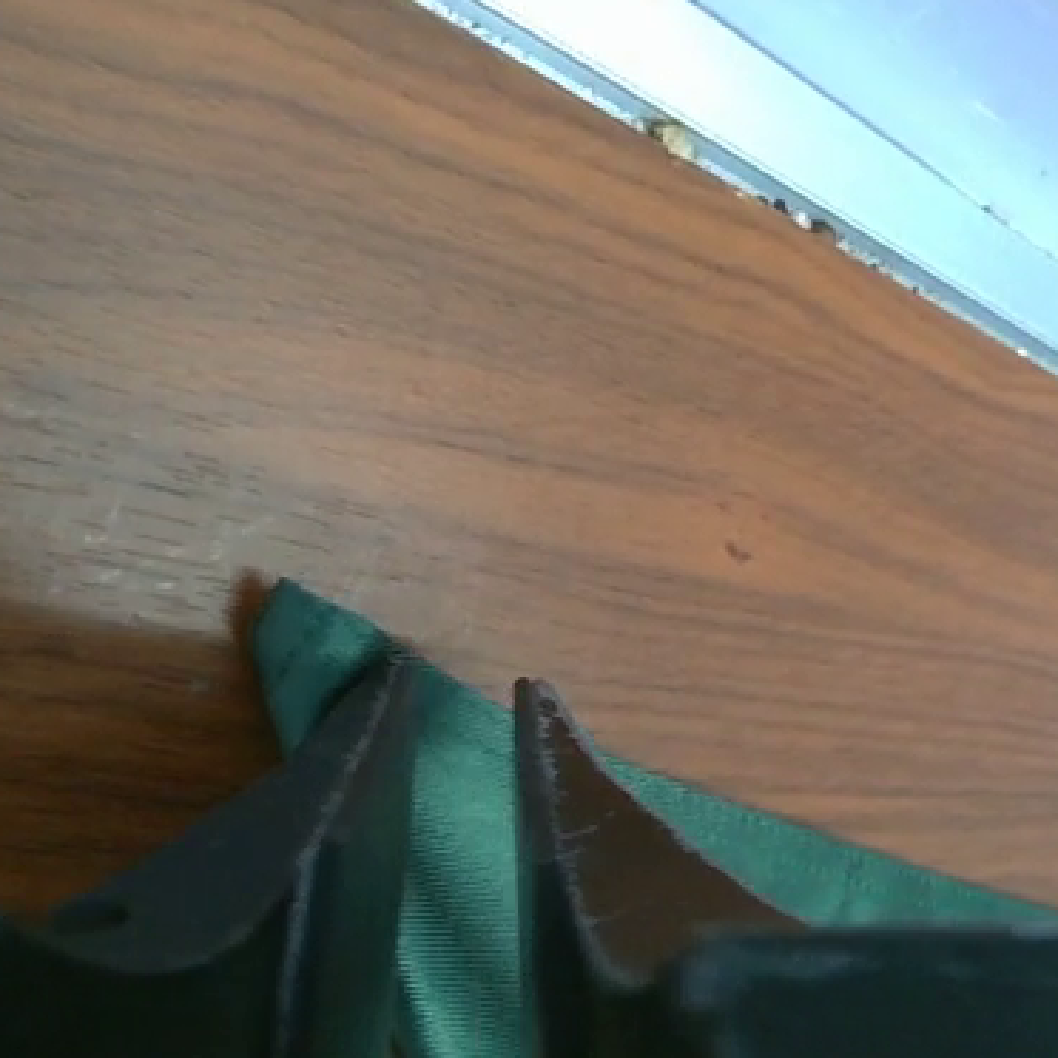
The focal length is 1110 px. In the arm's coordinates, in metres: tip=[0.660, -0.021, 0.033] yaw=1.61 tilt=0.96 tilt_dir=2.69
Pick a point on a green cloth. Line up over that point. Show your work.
Green cloth: pixel (456, 954)
Where the gripper would land: (426, 688)
Gap right in the picture ≈ 0.005 m
Gap up in the picture ≈ -0.039 m
Picture right, in the arm's axes = (cos(yaw), sin(yaw)) = (cos(1.61), sin(1.61)) = (-0.039, 0.999)
Picture up, in the arm's axes = (-sin(yaw), cos(yaw)) = (-0.999, -0.039)
Move = gap right × picture right + gap up × picture up = 0.005 × (-0.039, 0.999) + (-0.039) × (-0.999, -0.039) = (0.039, 0.007) m
Goal = tip + move = (0.660, -0.021) + (0.039, 0.007) = (0.699, -0.014) m
Distance to move = √(0.039² + 0.007²) = 0.040 m
Lined up already (within 0.02 m)? 0.040 ≥ 0.02, so no
